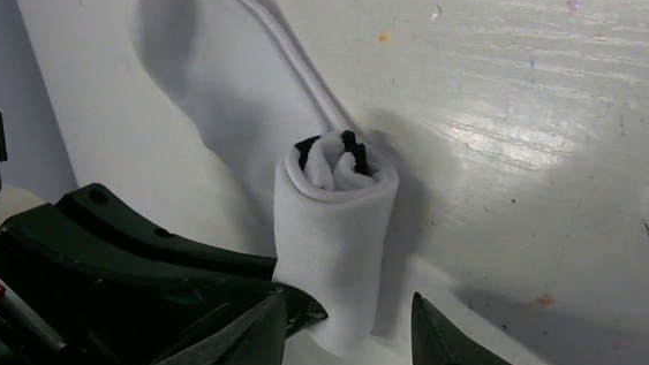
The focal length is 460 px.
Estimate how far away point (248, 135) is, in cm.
22.1
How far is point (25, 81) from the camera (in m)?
0.527
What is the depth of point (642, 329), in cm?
11.3
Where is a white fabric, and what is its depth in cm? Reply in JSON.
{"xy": [332, 210], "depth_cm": 14.2}
